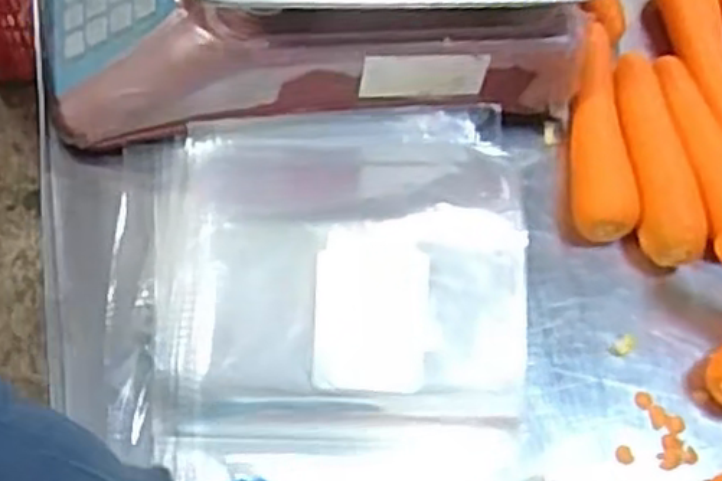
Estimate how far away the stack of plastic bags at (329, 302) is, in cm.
55.7
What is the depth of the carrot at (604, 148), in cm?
61.6
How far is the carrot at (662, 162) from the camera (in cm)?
61.1
